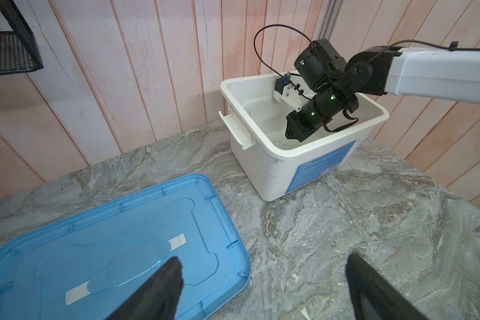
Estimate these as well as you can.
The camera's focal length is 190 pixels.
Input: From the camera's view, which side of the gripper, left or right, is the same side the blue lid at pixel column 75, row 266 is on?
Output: left
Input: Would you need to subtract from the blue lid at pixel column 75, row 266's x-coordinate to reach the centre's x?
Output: no
